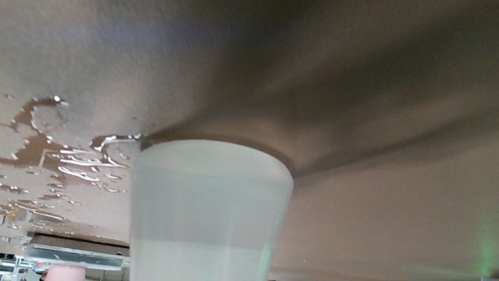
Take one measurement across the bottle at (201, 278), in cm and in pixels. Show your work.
Real span ≈ 5.2 cm
Endpoints: (130, 278), (265, 279)
Span in pixels = √((265 - 130)² + (279 - 278)²) = 135 px
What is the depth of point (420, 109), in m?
0.104
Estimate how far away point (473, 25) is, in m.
0.072
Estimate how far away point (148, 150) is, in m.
0.146
